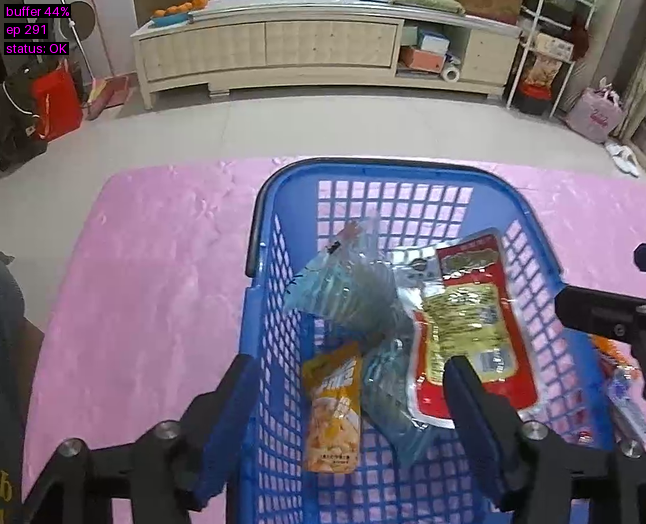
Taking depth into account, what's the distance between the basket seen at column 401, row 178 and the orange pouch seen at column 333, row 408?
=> 6.1 inches.
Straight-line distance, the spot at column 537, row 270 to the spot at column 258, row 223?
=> 6.6 inches.
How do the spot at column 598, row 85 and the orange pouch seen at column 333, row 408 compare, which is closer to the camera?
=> The orange pouch seen at column 333, row 408.
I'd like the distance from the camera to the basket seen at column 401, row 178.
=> 8.9 inches.
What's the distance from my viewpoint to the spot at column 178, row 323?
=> 11.3 inches.
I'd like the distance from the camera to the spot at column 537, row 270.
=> 7.4 inches.
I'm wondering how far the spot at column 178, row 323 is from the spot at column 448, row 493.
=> 10.0 inches.
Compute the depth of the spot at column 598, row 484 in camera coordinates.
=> 2.0 inches.
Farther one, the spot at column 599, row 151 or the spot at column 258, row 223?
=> The spot at column 599, row 151.
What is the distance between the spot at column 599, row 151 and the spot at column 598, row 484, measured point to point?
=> 73.8 inches.
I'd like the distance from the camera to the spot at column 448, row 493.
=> 8.0 inches.
